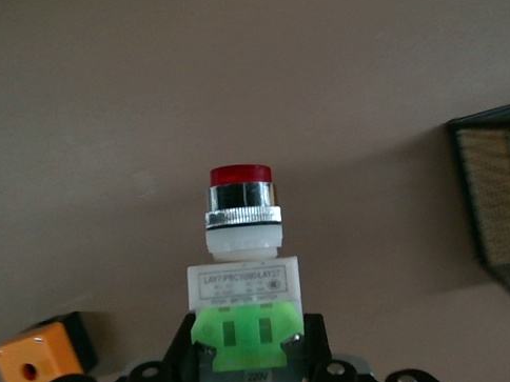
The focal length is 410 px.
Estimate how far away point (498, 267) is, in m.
0.41
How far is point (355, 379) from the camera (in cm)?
11.2
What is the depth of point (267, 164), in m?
0.46
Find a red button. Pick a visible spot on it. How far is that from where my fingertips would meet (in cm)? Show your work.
Where the fingertips would meet: at (254, 336), depth ≈ 16.4 cm
Red button: at (246, 173), depth ≈ 14.7 cm
Forward = object depth - fingertip depth = 14.7 - 16.4 = -1.7 cm
Right of the fingertips ≈ -0.2 cm
Down from the fingertips ≈ -6.6 cm
Total distance = √(forward² + right² + down²) = √((-1.7)² + (-0.2)² + (-6.6)²) = 6.8 cm
